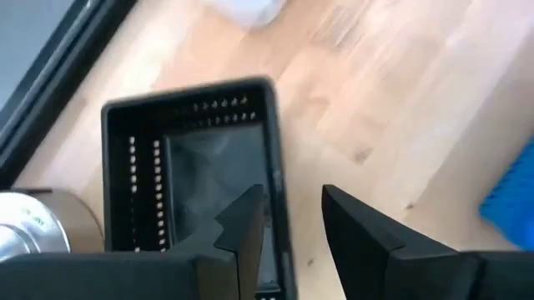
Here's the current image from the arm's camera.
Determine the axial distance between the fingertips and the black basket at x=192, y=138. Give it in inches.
4.6 inches

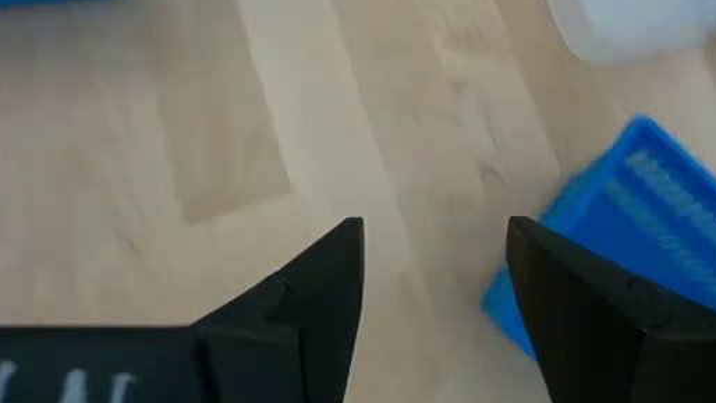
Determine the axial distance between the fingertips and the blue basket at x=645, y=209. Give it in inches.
4.3 inches

